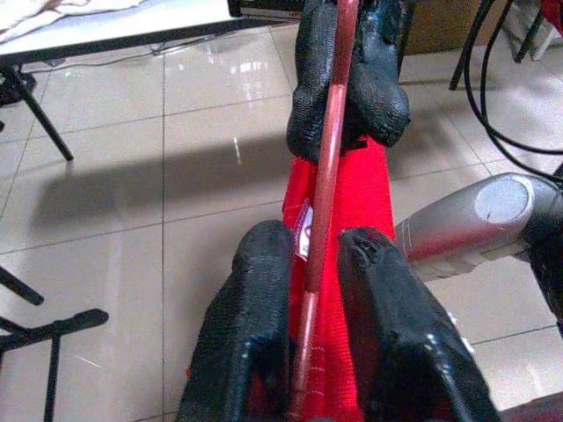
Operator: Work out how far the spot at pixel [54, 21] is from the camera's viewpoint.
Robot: 49.6 centimeters
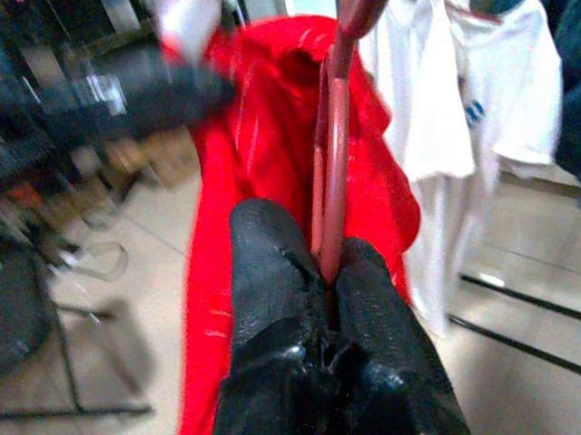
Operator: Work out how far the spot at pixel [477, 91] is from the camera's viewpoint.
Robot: 53.5 centimeters
